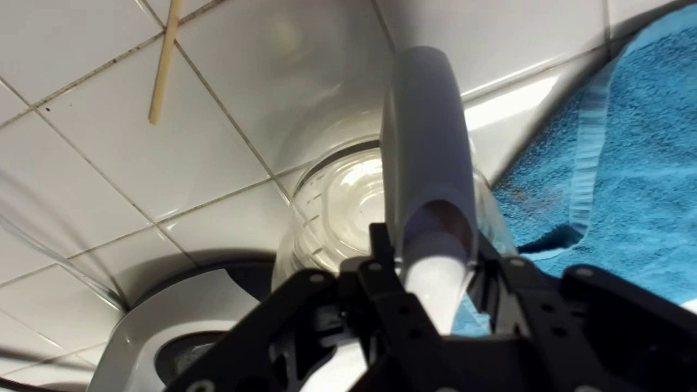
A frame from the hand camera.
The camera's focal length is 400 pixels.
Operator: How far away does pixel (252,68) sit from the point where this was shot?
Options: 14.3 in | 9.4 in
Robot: 9.4 in
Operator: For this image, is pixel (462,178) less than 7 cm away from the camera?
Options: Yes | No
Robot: No
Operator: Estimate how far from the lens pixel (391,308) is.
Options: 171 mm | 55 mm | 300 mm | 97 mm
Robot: 97 mm
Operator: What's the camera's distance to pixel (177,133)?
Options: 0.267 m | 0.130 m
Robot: 0.267 m
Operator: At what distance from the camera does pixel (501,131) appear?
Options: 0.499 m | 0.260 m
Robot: 0.260 m
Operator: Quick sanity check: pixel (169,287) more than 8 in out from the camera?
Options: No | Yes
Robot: Yes
